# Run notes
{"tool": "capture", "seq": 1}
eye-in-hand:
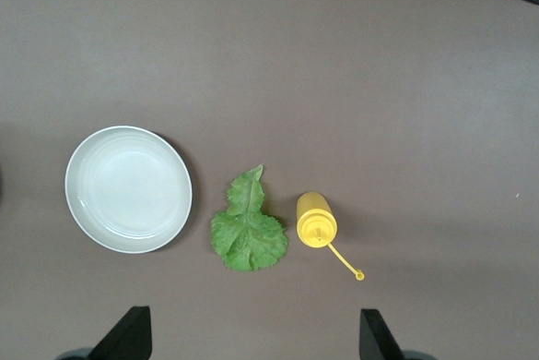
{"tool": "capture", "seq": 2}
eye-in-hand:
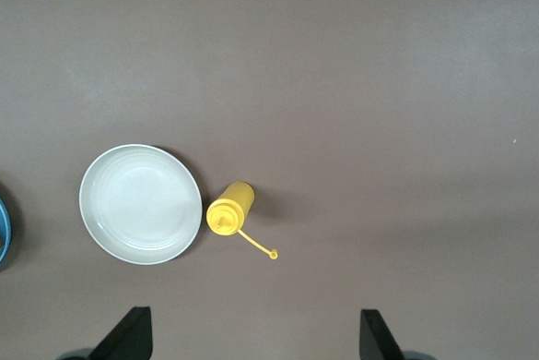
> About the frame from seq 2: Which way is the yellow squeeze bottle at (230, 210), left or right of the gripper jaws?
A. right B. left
B.
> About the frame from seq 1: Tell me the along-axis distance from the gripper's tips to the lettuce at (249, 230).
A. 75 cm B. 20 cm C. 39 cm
C.
